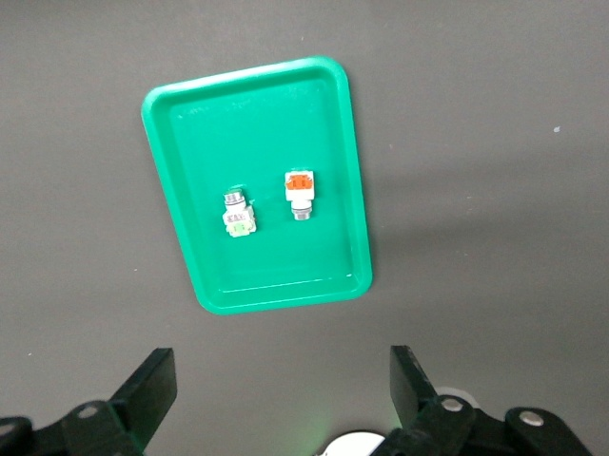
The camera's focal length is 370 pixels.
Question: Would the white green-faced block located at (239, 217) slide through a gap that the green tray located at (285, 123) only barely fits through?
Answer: yes

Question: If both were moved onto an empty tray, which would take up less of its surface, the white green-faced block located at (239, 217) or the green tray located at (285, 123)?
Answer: the white green-faced block

